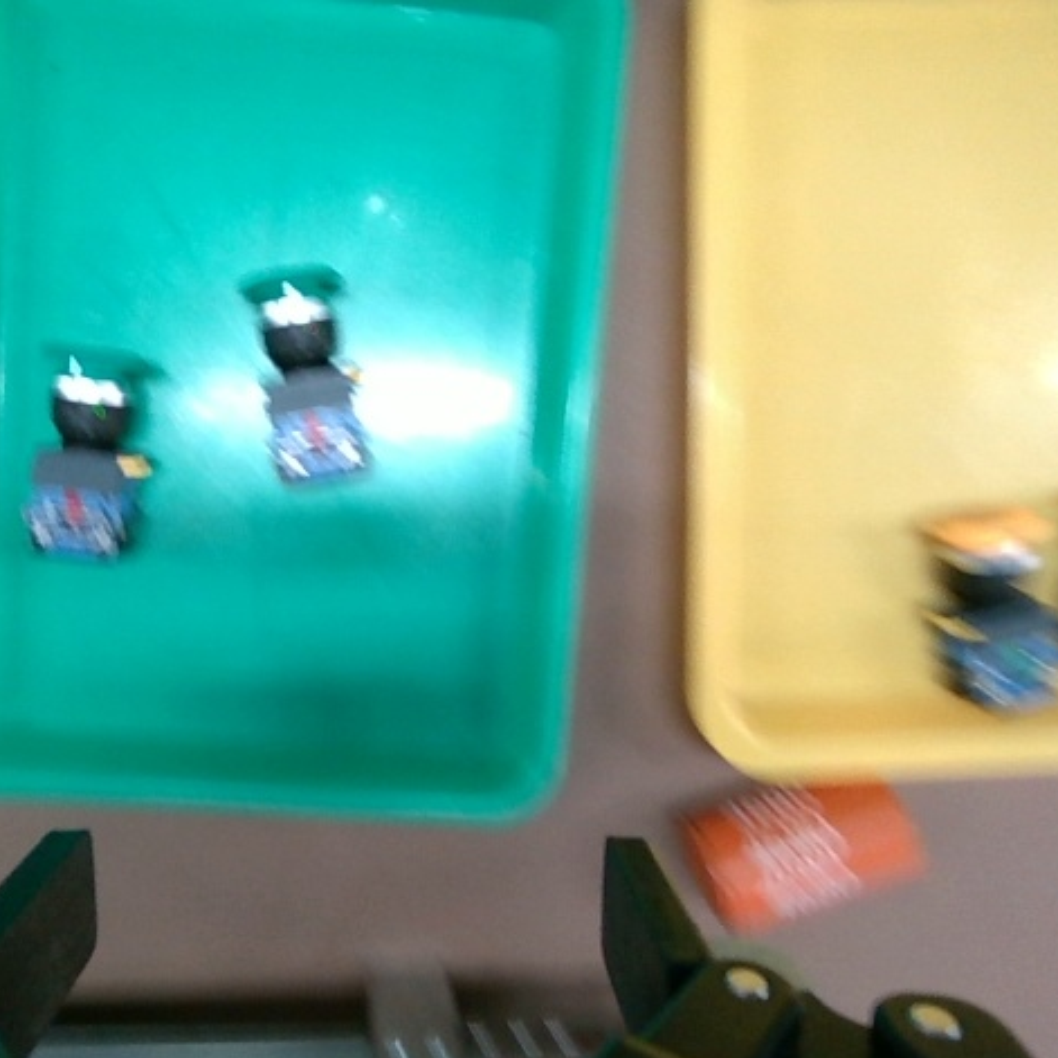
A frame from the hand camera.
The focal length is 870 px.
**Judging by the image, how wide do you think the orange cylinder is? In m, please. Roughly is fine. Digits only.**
0.05

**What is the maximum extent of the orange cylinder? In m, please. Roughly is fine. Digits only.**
0.09

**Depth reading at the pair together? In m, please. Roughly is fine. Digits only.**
0.35

